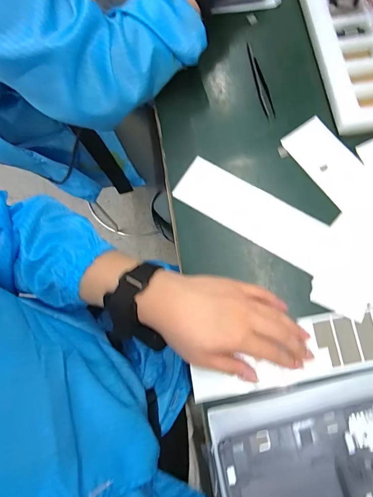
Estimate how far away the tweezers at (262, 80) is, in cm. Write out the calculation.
Edges: (248, 42), (270, 119)
Real size across the line of sight: about 10.3 cm
Size in pixels = sqrt((270 - 248)^2 + (119 - 42)^2) = 80 px
Focal length: about 330 px
Depth = focal length * real size / size in pixels = 330 * 10.3 / 80 = 42.5 cm
